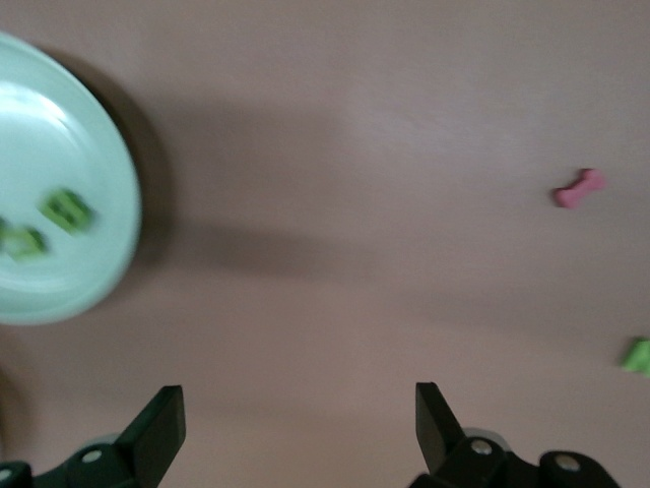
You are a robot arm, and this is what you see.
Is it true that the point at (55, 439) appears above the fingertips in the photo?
no
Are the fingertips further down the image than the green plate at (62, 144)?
yes
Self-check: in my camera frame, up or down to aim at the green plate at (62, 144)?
up
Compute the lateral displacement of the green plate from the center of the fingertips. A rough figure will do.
18cm to the left
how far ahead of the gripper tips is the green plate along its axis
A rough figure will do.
13cm
